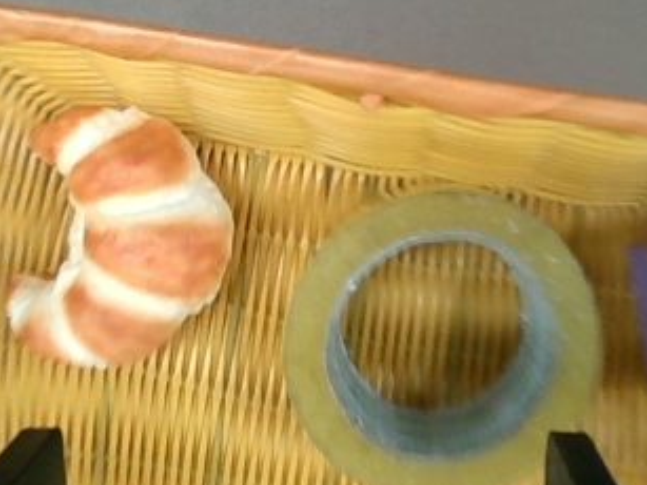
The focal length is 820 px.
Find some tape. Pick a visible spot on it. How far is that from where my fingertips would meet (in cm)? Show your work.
Where the fingertips would meet: pixel (305, 480), depth: about 16.4 cm
Tape: pixel (447, 467), depth: about 28.7 cm
Ahead = object depth - fingertip depth = 28.7 - 16.4 = 12.3 cm
Right of the fingertips: about 4.2 cm
Down from the fingertips: about 4.2 cm
Distance = sqrt(ahead^2 + right^2 + down^2) = sqrt(12.3^2 + 4.2^2 + 4.2^2) = 13.7 cm
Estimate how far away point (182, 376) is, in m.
0.338
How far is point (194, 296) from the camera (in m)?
0.297
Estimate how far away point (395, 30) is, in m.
0.337
